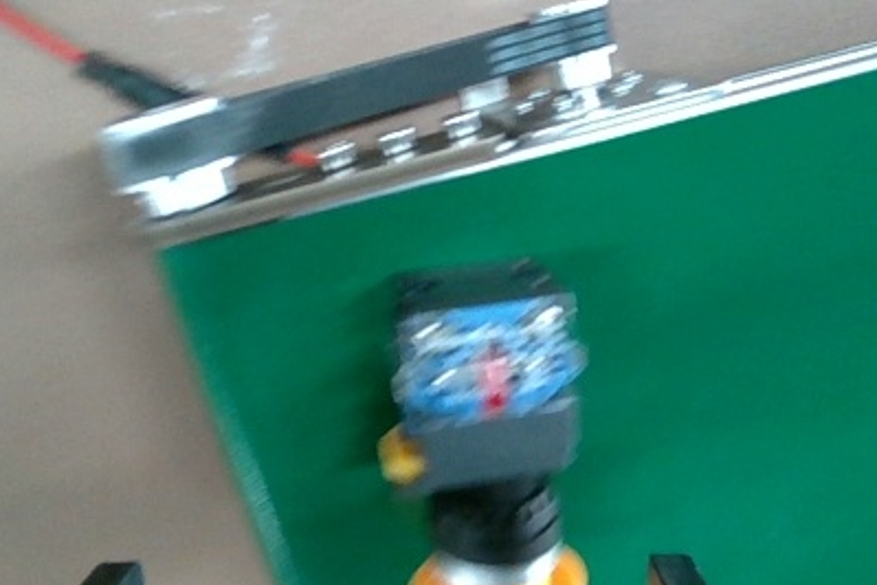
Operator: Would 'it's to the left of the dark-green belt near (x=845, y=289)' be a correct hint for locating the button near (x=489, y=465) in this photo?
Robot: yes
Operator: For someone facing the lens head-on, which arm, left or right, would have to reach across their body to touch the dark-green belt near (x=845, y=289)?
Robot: right
